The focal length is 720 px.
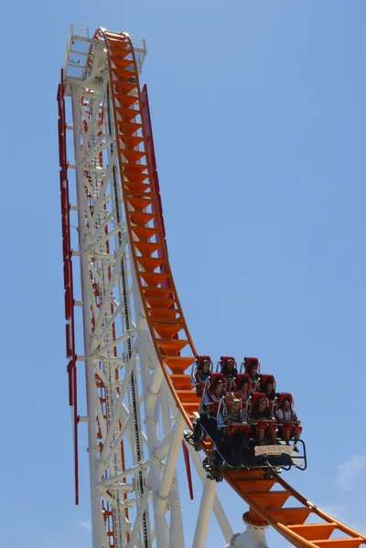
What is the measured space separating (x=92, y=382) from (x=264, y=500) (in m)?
8.54

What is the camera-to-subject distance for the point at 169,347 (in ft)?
46.0

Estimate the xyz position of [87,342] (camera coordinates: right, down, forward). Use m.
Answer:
(-2.35, 1.68, 17.72)

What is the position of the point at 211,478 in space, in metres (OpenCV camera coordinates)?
(0.40, 2.83, 9.98)

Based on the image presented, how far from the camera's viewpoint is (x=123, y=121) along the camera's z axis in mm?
17609

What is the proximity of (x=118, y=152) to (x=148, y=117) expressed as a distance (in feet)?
4.93

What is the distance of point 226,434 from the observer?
9594 mm

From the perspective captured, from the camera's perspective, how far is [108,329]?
54.5ft

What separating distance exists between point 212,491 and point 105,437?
6.39 meters

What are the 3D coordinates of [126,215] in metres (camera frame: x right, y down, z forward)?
(-1.25, -1.31, 15.99)

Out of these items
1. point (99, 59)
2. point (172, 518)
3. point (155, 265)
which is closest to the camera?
point (172, 518)

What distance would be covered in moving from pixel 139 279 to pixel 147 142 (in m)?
4.23

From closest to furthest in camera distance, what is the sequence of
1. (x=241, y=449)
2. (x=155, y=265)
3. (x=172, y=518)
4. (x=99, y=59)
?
1. (x=241, y=449)
2. (x=172, y=518)
3. (x=155, y=265)
4. (x=99, y=59)

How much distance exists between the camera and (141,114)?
1786 cm

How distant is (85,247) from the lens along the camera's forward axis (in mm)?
18641

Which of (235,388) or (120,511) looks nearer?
(235,388)

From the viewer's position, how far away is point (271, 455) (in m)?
9.44

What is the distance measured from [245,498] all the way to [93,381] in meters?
8.53

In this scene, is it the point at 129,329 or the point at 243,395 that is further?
the point at 129,329

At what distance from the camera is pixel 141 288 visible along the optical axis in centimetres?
1477

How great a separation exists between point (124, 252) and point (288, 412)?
778cm

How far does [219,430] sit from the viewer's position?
9844mm

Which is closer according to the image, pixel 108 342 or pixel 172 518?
pixel 172 518
